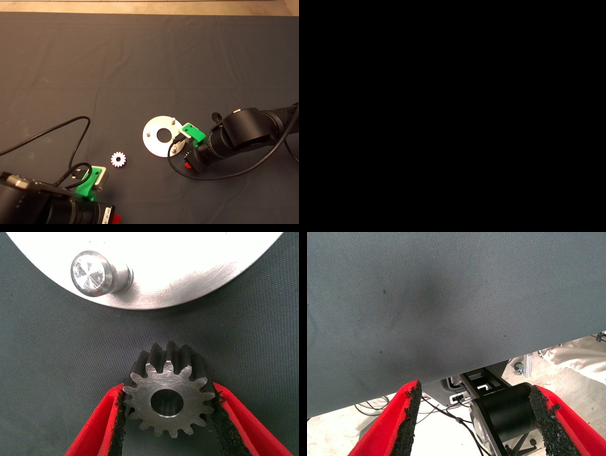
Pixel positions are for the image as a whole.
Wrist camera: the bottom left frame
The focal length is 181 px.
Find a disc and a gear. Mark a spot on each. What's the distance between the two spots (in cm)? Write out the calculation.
Disc: pixel (187, 264), depth ~ 7.4 cm
Gear: pixel (168, 402), depth ~ 8.7 cm
Gap across the image ~ 6.2 cm
Depth gap = 8.7 - 7.4 = 1.3 cm
Total distance = sqrt(gap across the image**2 + depth gap**2) = sqrt(6.2**2 + 1.3**2) = 6.3 cm
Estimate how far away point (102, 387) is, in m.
0.108
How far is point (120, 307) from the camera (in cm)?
8.5
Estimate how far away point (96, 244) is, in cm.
7.7
